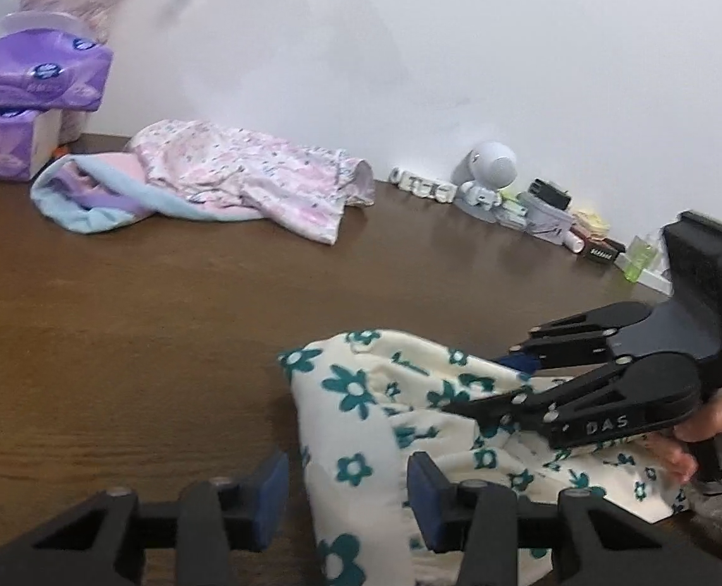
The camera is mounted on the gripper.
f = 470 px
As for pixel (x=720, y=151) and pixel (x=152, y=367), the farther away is pixel (x=720, y=151).
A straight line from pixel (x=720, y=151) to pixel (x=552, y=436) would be 123 cm long.
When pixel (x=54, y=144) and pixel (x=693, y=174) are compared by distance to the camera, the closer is pixel (x=54, y=144).
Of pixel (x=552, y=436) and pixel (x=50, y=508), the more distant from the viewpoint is pixel (x=552, y=436).
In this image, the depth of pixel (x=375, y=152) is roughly 74 cm.
